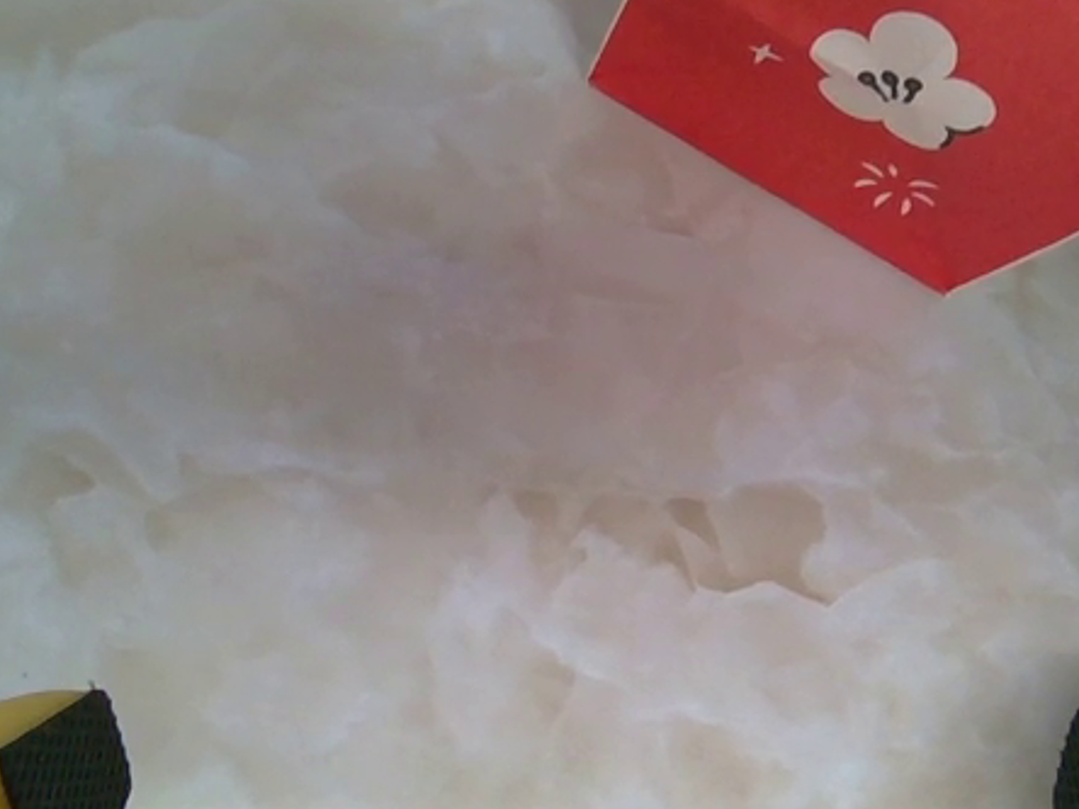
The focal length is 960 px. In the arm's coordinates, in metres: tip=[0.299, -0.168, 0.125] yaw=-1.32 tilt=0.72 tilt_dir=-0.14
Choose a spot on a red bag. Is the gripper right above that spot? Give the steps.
Red bag: pixel (990, 27)
Going straight down, the gripper lands at: (419, 665)
Gap right in the image ≈ 0.081 m
Gap up in the image ≈ 0.110 m
Image right, in the arm's axes = (cos(yaw), sin(yaw)) = (cos(-1.32), sin(-1.32)) = (0.248, -0.969)
Image up, in the arm's axes = (-sin(yaw), cos(yaw)) = (0.969, 0.248)
Move = gap right * image right + gap up * image up = 0.081 * (0.248, -0.969) + 0.110 * (0.969, 0.248) = (0.127, -0.051) m
Goal = tip + move = (0.299, -0.168) + (0.127, -0.051) = (0.426, -0.219) m
Distance to move = sqrt(0.127^2 + (-0.051)^2) = 0.137 m
Lined up (within 0.02 m)? 0.137 >= 0.02, so no
